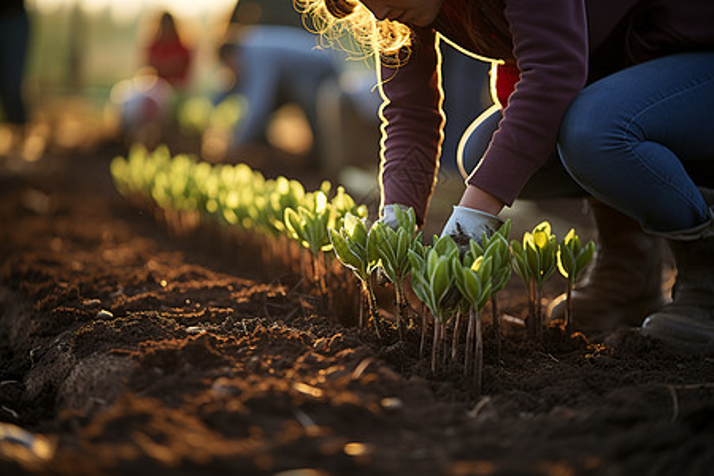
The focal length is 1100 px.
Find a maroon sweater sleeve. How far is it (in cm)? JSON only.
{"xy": [411, 126], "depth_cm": 246.4}
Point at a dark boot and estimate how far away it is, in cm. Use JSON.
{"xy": [616, 276], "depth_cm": 262.1}
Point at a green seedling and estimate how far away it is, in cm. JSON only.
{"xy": [476, 302], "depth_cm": 201.6}
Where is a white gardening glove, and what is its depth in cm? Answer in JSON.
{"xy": [470, 226], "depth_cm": 216.8}
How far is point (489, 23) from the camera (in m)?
2.260
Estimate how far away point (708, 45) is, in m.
2.353
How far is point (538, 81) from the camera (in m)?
2.129
